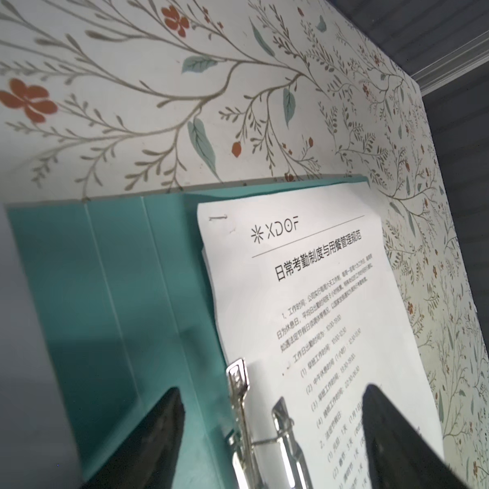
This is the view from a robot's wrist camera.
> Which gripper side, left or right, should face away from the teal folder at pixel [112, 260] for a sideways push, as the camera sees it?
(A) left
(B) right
(B)
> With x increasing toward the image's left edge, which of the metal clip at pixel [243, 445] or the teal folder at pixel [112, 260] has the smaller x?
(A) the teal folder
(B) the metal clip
(B)
